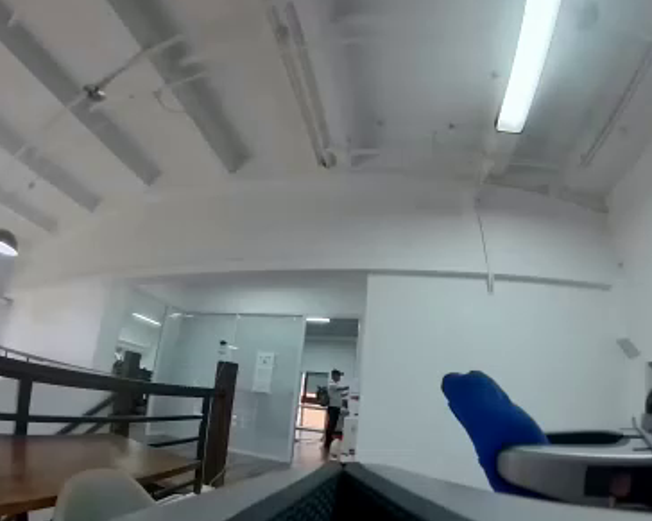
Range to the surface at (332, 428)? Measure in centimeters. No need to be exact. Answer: Its depth is about 391 centimeters.
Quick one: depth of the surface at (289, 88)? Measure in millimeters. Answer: The surface at (289, 88) sits about 2413 millimeters away.
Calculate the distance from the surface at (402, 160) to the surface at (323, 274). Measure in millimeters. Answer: Just about 1433 millimeters.
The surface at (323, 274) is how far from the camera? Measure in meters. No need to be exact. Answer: Looks like 2.45 meters.
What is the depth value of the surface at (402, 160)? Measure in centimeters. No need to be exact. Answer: It's 275 centimeters away.
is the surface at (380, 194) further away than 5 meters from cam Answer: no
